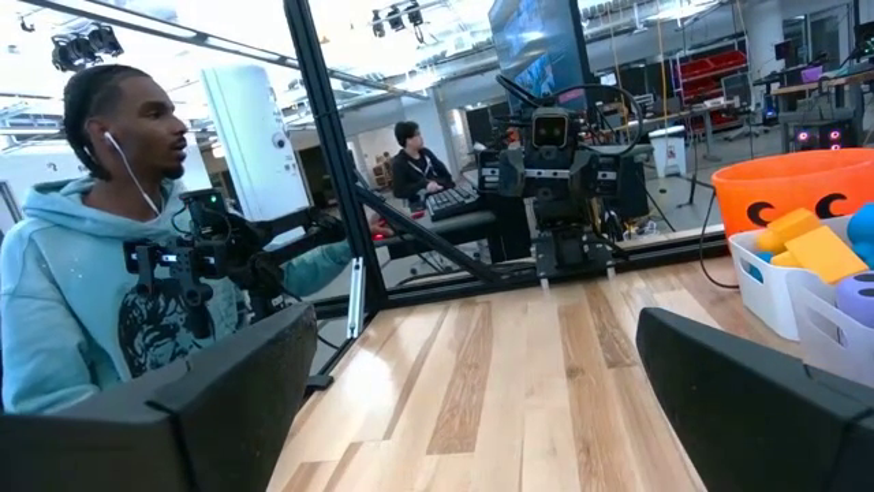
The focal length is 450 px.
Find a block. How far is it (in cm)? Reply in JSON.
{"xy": [821, 252], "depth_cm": 42.9}
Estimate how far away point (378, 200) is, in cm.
77.8
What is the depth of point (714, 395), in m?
0.08
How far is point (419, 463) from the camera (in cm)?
39.8
